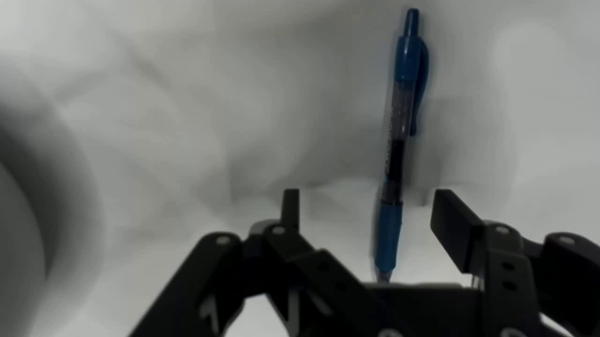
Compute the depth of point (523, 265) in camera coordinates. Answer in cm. 9.5 centimeters.
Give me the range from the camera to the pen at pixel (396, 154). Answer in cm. 16.5 centimeters.
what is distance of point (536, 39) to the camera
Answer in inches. 6.2 inches.
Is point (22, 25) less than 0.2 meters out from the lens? Yes.
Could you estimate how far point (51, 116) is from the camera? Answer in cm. 15.8 centimeters.
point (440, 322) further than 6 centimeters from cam Yes.
